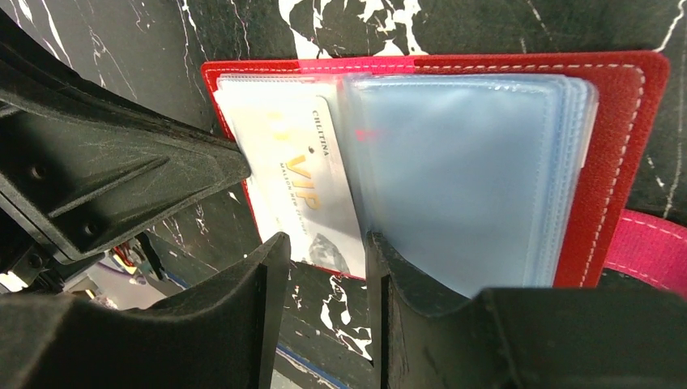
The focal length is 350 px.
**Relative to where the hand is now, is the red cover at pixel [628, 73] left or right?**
Looks like right.

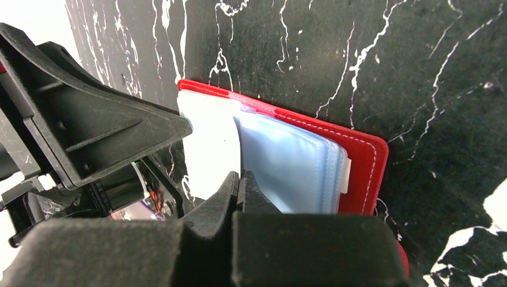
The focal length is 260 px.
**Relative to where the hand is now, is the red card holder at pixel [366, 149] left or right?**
Looks like right.

